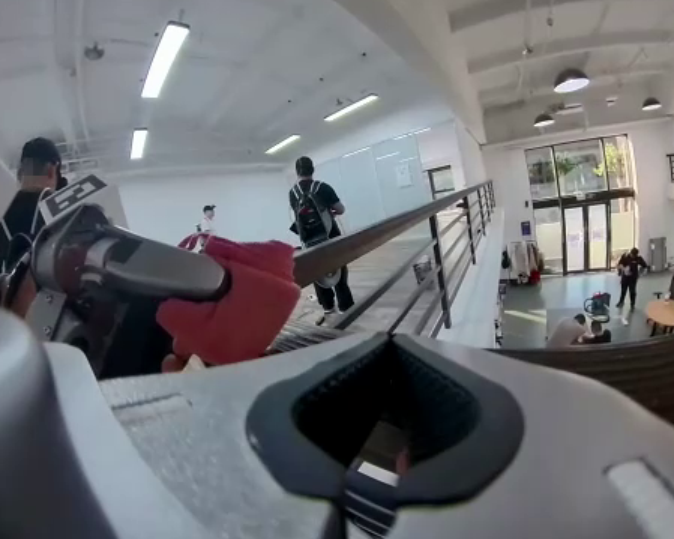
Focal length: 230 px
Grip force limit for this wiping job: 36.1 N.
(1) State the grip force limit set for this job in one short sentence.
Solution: The grip force limit is 36.1 N.
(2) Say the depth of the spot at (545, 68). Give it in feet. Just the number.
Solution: 7
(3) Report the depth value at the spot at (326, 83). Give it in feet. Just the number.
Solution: 12
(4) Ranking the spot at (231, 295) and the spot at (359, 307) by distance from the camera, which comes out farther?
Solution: spot at (359, 307)
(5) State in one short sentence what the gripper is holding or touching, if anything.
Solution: The gripper is touching a bunched red cloth.
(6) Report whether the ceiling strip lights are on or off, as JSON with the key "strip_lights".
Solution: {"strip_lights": "on"}
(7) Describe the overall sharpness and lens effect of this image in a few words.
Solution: Slightly soft, with wide-angle distortion
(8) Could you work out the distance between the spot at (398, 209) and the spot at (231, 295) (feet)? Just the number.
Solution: 16
